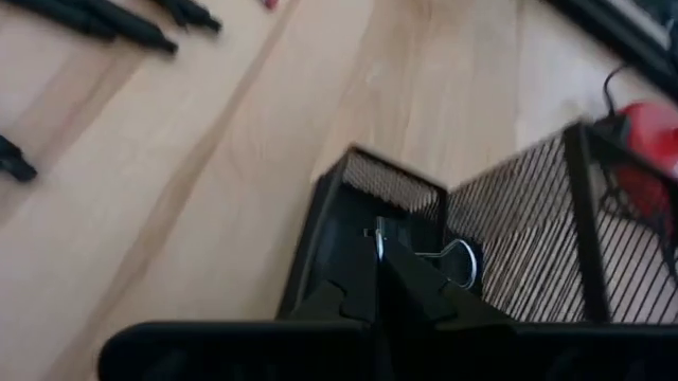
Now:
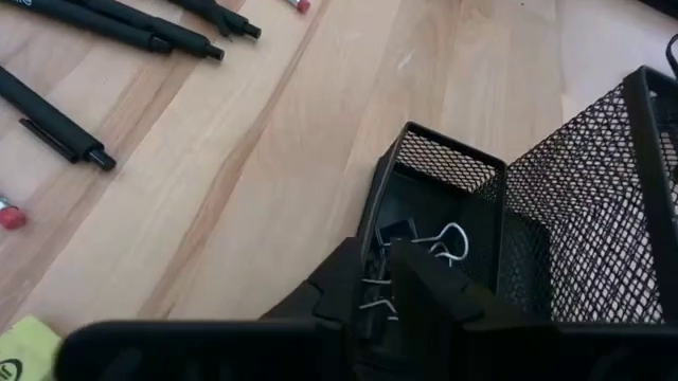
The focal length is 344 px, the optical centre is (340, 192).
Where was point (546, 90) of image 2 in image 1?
[502, 114]
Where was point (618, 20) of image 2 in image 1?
[566, 51]
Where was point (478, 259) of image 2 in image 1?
hidden
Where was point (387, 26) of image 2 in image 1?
[358, 33]
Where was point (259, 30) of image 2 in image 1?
[220, 23]
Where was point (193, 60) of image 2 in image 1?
[141, 51]
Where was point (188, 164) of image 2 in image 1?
[130, 175]
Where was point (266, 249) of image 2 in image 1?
[217, 275]
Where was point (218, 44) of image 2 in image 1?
[172, 35]
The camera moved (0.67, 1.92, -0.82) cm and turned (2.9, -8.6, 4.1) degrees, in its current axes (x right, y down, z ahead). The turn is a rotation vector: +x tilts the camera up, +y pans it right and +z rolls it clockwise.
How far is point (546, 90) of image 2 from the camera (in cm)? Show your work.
Same point in image 1: (502, 114)
Lens distortion: small
Corrected for the turn = (502, 114) rotated by (-2.9, 8.6, -4.1) degrees = (562, 112)
Shift in y = 112 − 90 = 22 px
Pixels from centre = 112 − 192 = -80 px
Depth = (focal length × move down − pixels from centre × move ahead) / shift = (344 × 1.92 − (-80) × (-0.82)) / 22 = (660.48 − 65.6) / 22 = 594.88 / 22 = 27.0 cm
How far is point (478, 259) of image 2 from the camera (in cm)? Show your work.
Same point in image 1: hidden, so can't triangulate
Estimated depth ≈ 16.2 cm
